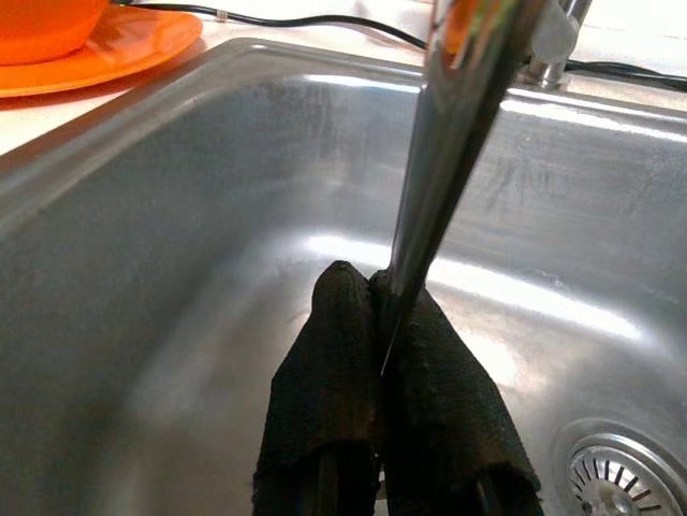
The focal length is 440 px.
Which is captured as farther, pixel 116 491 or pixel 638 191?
pixel 638 191

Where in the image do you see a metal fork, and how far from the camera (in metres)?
[439,139], 0.069 metres

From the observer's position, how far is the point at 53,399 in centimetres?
20.9

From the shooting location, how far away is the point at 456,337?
0.233ft

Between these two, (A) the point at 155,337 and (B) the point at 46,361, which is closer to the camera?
(B) the point at 46,361

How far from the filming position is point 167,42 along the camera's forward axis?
0.321 m

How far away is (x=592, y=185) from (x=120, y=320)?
0.353 m

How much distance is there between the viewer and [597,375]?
0.375 metres

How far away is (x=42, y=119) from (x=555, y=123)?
343 mm

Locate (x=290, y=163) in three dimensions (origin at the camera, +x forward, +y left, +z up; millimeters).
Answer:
(364, 43, 75)

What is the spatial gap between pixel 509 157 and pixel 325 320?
321 millimetres

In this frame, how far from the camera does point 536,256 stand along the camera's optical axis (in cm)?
39.2

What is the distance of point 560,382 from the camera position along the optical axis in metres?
0.372

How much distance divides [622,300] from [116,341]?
407 mm

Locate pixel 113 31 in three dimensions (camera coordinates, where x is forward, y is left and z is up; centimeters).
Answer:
(33.3, 17.7, 17.2)

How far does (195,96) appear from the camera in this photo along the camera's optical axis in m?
0.290

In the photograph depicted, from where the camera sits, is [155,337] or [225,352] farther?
[225,352]

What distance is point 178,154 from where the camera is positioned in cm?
27.7
